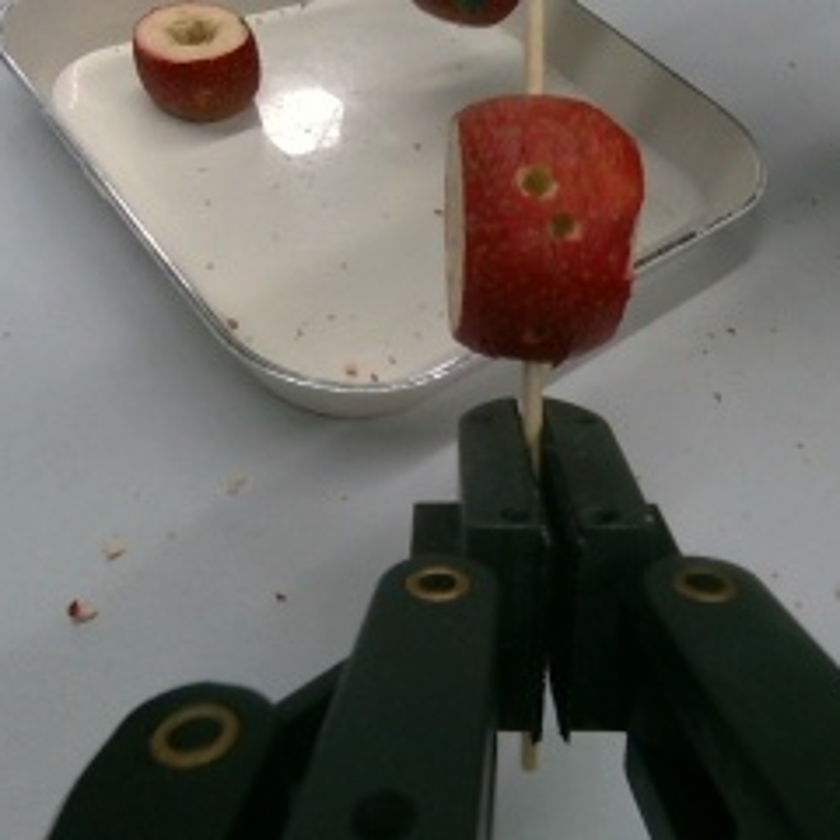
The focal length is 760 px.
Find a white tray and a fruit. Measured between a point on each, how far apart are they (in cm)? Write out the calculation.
White tray: pixel (281, 201), depth ≈ 17.7 cm
Fruit: pixel (197, 61), depth ≈ 17.2 cm
Offset in the image plane ≈ 3.6 cm
Depth offset = 17.7 - 17.2 = 0.5 cm
Total distance = √(offset in the image plane² + depth offset²) = √(3.6² + 0.5²) = 3.6 cm
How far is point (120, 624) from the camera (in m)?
0.121
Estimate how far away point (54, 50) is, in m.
0.188
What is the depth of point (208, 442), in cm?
14.2
